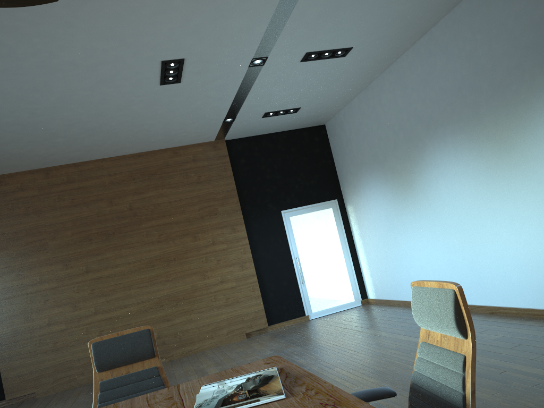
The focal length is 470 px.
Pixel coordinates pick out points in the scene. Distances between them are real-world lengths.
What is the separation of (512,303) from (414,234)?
199 centimetres

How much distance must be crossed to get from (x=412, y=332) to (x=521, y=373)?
2258mm

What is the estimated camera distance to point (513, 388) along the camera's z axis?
350 cm

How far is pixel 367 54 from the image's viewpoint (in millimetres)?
6391

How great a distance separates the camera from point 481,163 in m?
5.67

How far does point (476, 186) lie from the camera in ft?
19.1

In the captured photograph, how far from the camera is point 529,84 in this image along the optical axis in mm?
4796

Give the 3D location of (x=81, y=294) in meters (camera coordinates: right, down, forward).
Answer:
(-3.22, 1.15, 7.94)

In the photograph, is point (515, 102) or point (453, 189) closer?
point (515, 102)

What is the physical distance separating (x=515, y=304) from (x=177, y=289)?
5.34 meters

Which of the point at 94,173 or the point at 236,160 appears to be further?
the point at 236,160

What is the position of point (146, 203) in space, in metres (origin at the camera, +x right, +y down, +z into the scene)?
(-2.24, -0.40, 8.39)

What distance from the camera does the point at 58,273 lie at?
311 inches

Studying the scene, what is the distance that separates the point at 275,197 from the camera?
360 inches

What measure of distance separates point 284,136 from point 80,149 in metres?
3.81

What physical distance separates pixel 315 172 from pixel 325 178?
24 centimetres

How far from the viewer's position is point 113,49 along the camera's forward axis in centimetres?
467

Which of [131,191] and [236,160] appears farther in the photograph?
[236,160]

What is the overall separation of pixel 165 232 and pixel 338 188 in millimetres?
3535

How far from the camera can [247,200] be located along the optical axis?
8975 mm

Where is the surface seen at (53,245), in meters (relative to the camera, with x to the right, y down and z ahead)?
(-3.68, 0.34, 7.92)

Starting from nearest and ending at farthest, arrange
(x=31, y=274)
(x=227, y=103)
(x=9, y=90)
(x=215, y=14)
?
(x=215, y=14)
(x=9, y=90)
(x=227, y=103)
(x=31, y=274)

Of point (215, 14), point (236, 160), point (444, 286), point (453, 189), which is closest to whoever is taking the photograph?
point (444, 286)
